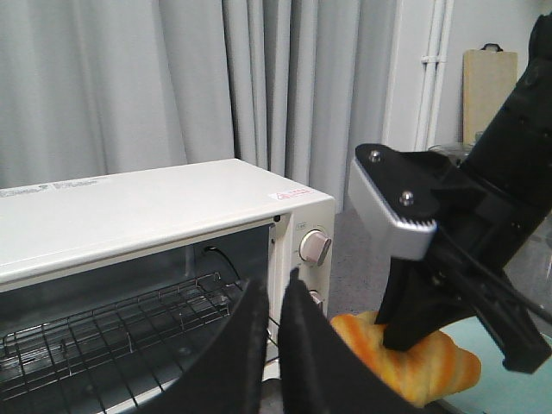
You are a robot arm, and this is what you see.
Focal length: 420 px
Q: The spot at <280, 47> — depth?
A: Roughly 80.3 centimetres
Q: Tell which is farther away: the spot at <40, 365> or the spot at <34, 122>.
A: The spot at <34, 122>
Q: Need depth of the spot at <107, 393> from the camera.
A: Roughly 40.1 centimetres
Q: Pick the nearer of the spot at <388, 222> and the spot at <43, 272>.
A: The spot at <388, 222>
